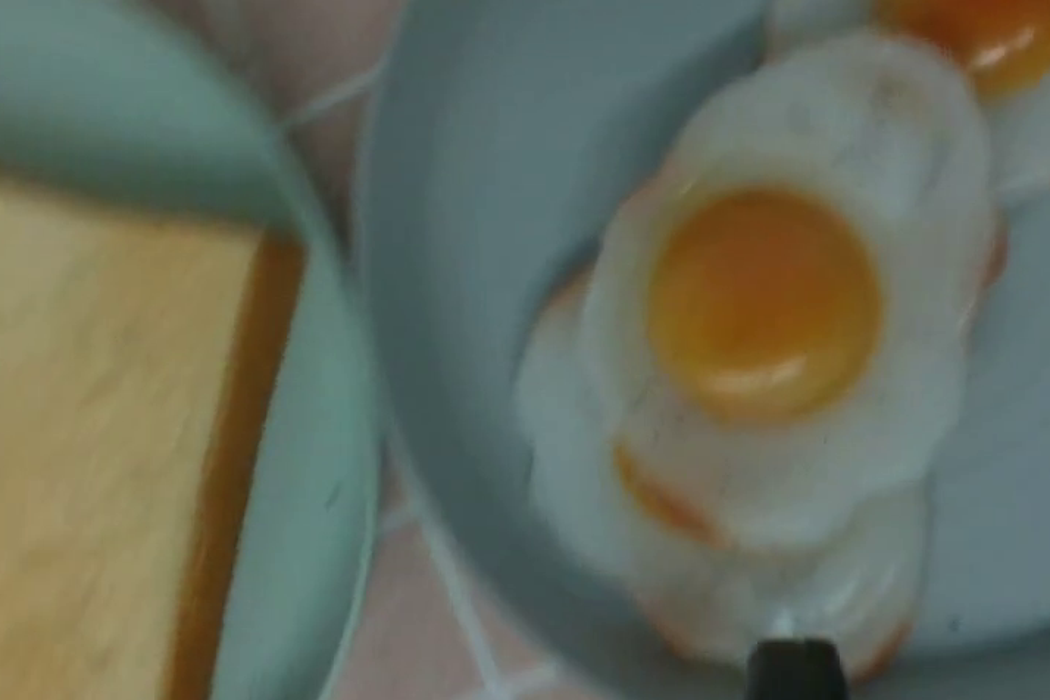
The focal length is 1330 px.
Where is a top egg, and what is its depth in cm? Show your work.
Position in the image: (771, 311)
Endpoints: (715, 548), (862, 32)
Size in the image = sqrt((862 - 715)^2 + (548 - 32)^2) = 537 px
Physical size: about 9.4 cm
Depth = focal length * physical size / size in the image = 1330 * 9.4 / 537 = 23.3 cm
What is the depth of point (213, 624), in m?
0.27
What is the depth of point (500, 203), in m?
0.26
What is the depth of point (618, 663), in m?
0.24
